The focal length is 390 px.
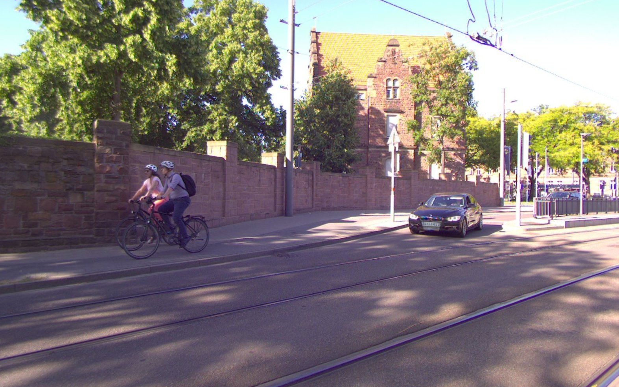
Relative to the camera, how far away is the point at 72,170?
8.34 metres

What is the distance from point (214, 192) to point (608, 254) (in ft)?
34.8

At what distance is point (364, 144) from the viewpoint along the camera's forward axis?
144ft

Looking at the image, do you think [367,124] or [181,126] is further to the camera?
[367,124]

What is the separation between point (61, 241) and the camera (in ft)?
26.7

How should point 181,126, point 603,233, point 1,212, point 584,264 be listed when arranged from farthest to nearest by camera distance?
point 181,126 → point 603,233 → point 584,264 → point 1,212

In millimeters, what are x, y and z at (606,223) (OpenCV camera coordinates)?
(13677, 1326, 18494)

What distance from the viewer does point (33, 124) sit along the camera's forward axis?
1637 centimetres

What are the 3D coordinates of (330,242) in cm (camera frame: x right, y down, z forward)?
(59, 130, 1084)

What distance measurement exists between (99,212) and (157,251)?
195 cm

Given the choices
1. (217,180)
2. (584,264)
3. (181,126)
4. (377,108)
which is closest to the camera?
(584,264)

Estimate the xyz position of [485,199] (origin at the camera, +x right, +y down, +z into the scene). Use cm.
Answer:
(1604, 55, 3618)

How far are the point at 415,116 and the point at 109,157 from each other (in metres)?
40.4

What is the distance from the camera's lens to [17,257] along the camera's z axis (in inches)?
274

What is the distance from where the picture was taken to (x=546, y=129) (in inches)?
2063

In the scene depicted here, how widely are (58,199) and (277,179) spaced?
31.5 feet

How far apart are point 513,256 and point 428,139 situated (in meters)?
32.5

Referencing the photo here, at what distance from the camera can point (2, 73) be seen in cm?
1594

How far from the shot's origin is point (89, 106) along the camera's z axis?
18.7 m

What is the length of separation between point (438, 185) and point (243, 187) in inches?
813

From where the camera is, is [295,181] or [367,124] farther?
[367,124]

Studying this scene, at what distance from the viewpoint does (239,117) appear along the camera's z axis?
108 ft

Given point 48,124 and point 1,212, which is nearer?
point 1,212
